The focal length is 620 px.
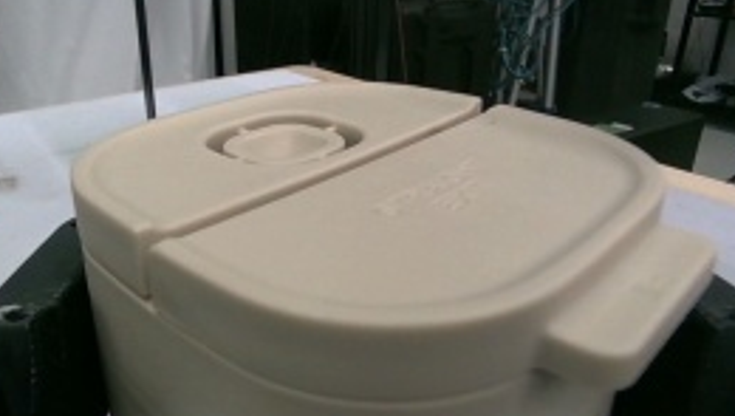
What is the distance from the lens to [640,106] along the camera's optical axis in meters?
1.846

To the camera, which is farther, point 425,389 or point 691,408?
point 691,408

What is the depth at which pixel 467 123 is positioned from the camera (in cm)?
7.3

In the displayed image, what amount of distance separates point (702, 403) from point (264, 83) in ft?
1.942

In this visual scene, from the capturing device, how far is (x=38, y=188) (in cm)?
37.2

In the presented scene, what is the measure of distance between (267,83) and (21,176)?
11.51 inches

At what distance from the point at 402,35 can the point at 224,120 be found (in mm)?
1897

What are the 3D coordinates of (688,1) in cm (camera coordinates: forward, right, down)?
(289.3, 139.1, -90.7)

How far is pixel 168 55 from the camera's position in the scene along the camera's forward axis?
1.803 meters

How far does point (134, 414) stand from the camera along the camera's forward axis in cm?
6.2

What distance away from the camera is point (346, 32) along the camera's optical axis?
2.251 meters

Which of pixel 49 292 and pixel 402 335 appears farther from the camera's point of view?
pixel 49 292

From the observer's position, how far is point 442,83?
6.620 ft

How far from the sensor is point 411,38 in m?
1.914

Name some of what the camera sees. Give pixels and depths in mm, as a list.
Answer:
- beige jar [366, 335]: 39 mm
- lid [391, 230]: 49 mm

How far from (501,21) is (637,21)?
1.510 feet

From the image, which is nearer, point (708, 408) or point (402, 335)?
point (402, 335)

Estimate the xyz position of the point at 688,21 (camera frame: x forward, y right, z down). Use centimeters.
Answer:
(291.5, 140.1, -82.6)
